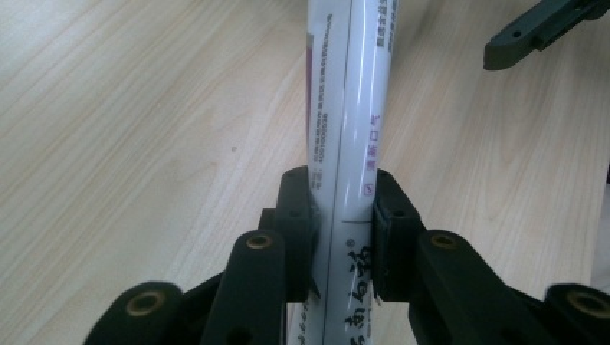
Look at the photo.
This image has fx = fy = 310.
Question: From the camera, how far is pixel (13, 135) in cm?
Answer: Roughly 18.1 centimeters.

Question: Depth check: is the tube near (348, 137) in front of pixel (581, 250) from the camera's point of view?
Answer: yes

Question: From the camera, how far is pixel (322, 127) in cm?
Answer: The camera is 8.5 centimeters from pixel (322, 127).

Question: Give me the range from the camera to pixel (476, 186). Give it in cm.
Answer: Close to 20.8 centimeters.

Question: how far away is pixel (577, 86) from the camera in this shot
Give it in cm.
Answer: Approximately 24.5 centimeters.

Question: Find the distance between pixel (320, 252) and the camera. Give it in cm.
Answer: 8.7 centimeters from the camera.

Question: Distance of the tube near (348, 137) relative to pixel (476, 186) in cm?
Answer: 16.3 centimeters or so.

Question: Where along the depth axis is pixel (348, 16), counting from the camera in cm?
Answer: That's 8.1 centimeters.

